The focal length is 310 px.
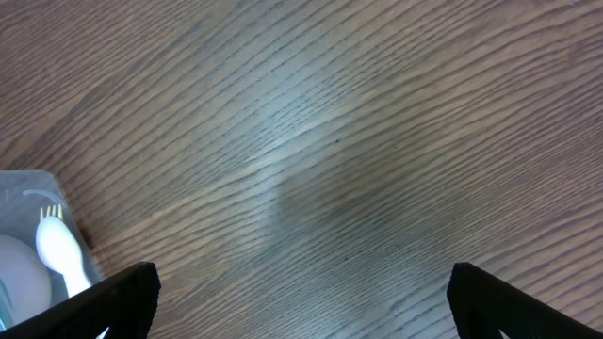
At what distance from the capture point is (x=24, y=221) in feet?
0.884

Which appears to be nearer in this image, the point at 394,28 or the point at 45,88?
the point at 394,28

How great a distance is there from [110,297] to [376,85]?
224mm

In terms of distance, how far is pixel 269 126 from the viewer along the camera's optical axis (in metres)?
0.252

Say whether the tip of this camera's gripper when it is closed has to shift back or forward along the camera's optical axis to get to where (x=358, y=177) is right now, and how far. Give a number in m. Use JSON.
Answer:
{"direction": "forward", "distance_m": 0.155}

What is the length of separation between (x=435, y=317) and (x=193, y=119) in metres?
0.263

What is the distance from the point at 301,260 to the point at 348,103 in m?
0.136

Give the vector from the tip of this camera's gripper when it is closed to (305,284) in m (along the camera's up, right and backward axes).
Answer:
(-0.064, 0.006, -0.165)

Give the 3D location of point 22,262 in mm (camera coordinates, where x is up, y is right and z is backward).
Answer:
(-80, -235, -258)

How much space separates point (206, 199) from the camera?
10.26 inches

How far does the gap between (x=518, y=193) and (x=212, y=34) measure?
0.917 ft

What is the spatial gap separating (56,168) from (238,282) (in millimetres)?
192

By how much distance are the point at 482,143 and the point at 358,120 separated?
0.329 ft

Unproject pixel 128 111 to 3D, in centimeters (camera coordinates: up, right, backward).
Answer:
(4.9, -14.6, -26.0)

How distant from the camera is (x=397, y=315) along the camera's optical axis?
256 millimetres

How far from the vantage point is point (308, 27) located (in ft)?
0.803

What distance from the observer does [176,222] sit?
0.264 m

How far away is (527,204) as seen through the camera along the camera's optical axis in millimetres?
243

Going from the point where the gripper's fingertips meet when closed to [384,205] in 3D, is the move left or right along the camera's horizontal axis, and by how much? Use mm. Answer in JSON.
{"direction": "right", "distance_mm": 71}

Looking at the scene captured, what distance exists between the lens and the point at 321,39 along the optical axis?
245 mm

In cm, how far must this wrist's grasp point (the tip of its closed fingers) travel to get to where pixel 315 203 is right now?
16.0

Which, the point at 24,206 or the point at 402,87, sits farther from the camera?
the point at 24,206

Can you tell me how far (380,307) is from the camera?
0.257m

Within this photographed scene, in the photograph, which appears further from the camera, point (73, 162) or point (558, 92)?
point (73, 162)

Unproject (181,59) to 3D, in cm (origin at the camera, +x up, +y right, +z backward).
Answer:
(9.1, -9.8, -25.4)
